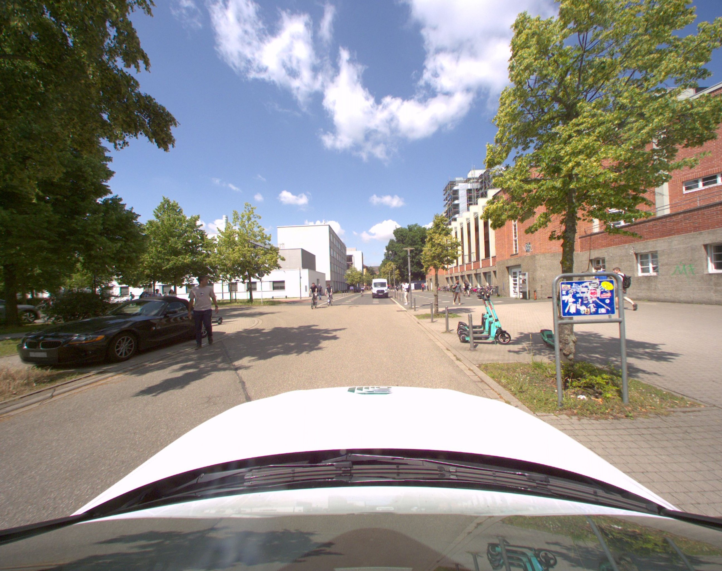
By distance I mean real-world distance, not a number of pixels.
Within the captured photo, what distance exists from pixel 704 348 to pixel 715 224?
10.1m

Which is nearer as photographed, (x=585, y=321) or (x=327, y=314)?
(x=585, y=321)

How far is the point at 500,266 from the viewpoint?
23.5 metres

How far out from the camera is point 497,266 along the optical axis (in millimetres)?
23985

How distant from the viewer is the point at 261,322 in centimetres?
1156

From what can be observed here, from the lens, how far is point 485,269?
3194cm

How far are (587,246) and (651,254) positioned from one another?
155 inches

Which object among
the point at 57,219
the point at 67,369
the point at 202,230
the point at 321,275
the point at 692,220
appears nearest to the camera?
the point at 67,369

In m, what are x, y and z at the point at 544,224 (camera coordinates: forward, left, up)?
(4.40, -2.91, 0.95)

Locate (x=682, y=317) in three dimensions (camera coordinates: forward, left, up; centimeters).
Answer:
(839, -982, -103)

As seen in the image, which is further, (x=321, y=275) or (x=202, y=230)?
(x=321, y=275)

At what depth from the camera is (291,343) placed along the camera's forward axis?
716cm

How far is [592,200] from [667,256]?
1339cm

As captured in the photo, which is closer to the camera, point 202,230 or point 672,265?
point 672,265

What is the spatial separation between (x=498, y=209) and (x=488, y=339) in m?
3.35

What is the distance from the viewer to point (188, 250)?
2734cm

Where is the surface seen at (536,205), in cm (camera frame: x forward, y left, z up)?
(466, -293, 134)

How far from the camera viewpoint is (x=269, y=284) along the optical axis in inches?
1721

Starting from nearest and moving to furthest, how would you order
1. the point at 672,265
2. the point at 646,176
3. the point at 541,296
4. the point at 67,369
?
the point at 646,176 < the point at 67,369 < the point at 672,265 < the point at 541,296

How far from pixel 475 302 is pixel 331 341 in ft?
44.5

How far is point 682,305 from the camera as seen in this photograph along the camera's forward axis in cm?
1090

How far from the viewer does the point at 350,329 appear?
9.21m

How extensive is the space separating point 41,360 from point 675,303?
20.8 meters
